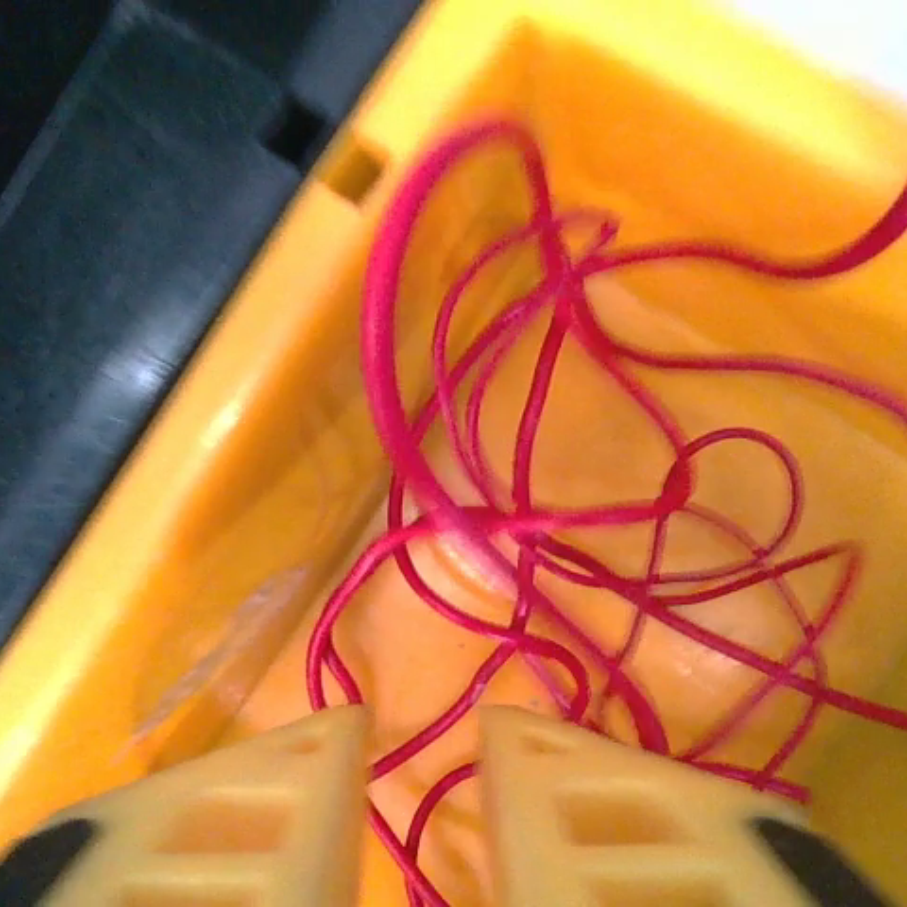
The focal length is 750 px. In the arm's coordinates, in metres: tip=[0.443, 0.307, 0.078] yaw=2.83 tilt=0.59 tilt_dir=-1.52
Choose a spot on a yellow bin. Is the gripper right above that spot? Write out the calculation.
Yellow bin: pixel (231, 492)
Where the gripper would land: (486, 665)
Gap right in the picture ≈ -0.022 m
Gap up in the picture ≈ 0.031 m
Picture right, in the arm's axes = (cos(yaw), sin(yaw)) = (cos(2.83), sin(2.83)) = (-0.952, 0.307)
Picture up, in the arm's axes = (-sin(yaw), cos(yaw)) = (-0.307, -0.952)
Move = gap right × picture right + gap up × picture up = -0.022 × (-0.952, 0.307) + 0.031 × (-0.307, -0.952) = (0.011, -0.036) m
New position = tip + move = (0.443, 0.307) + (0.011, -0.036) = (0.454, 0.271) m
Length of the move = √(0.011² + (-0.036)²) = 0.038 m
Lined up (within 0.02 m)? 0.038 ≥ 0.02, so no
